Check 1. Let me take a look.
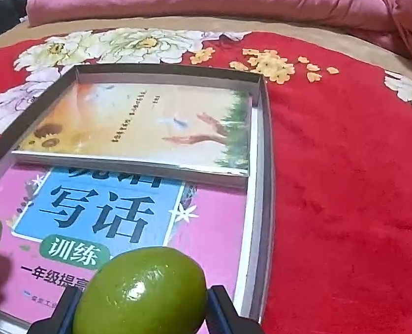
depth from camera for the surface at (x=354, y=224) 0.198 m
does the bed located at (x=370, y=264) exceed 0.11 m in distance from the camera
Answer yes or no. yes
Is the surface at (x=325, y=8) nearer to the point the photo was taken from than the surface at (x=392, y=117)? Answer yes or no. no
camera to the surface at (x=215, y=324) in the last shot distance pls 0.095 m
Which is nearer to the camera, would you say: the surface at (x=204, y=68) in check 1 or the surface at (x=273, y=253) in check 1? the surface at (x=273, y=253) in check 1
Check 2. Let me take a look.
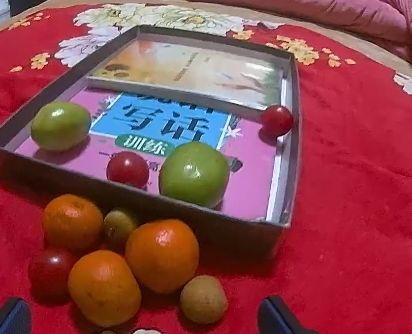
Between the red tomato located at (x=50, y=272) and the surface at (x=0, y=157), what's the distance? 0.107 m
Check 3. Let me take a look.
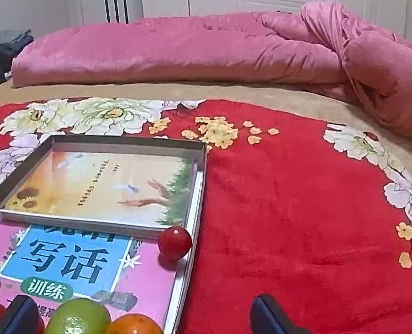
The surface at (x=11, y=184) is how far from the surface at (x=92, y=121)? 0.213 m
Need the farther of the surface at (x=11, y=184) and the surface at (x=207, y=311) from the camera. the surface at (x=11, y=184)
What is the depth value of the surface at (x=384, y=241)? 0.272 m
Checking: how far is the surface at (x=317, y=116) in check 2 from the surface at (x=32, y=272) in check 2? 0.297 m
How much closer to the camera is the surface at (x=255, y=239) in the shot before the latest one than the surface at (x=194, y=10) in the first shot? 0.445 m
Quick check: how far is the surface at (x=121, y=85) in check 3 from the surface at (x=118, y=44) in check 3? 0.144 m
